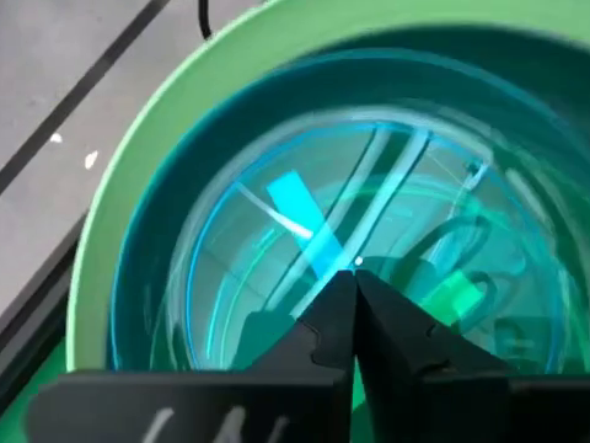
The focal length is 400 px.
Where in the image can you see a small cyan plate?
(277, 240)

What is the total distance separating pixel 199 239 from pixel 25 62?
71.05 inches

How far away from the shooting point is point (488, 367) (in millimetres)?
57

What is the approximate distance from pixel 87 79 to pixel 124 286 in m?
1.56

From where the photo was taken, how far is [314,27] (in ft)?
0.47

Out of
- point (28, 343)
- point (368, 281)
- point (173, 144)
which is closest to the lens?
point (368, 281)

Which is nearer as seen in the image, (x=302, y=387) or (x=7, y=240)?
(x=302, y=387)

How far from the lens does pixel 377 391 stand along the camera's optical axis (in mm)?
81

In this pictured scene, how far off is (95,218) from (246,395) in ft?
0.41

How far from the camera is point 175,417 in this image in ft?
0.12

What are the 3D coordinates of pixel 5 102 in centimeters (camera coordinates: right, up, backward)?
(-104.8, 43.0, -149.2)

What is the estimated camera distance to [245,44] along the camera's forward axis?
14.4cm

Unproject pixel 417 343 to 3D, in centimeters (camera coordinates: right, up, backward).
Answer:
(2.0, -2.0, -6.4)

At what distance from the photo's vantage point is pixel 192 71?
0.14 m

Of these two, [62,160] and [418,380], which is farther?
[62,160]

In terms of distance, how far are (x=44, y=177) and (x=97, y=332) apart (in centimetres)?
142.1

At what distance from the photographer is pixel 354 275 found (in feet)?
0.34

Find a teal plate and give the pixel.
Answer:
(154, 246)

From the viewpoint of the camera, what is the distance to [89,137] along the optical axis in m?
1.35
